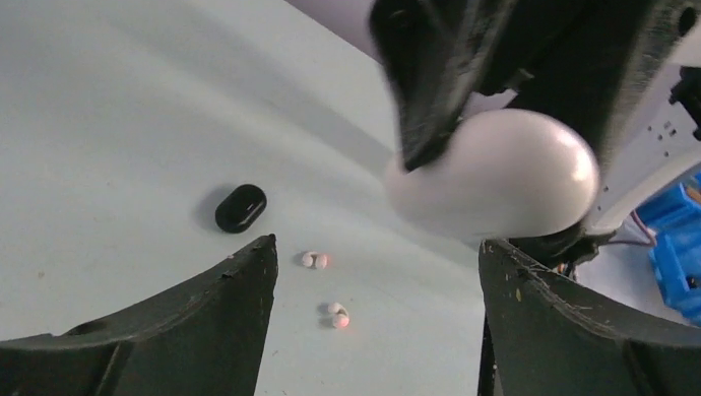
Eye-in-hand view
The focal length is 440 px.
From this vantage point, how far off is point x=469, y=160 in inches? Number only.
4.3
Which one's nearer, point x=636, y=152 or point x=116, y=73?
point x=636, y=152
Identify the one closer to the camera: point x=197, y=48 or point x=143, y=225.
point x=143, y=225
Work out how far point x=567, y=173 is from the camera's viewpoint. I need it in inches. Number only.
4.0
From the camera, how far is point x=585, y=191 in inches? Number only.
4.2
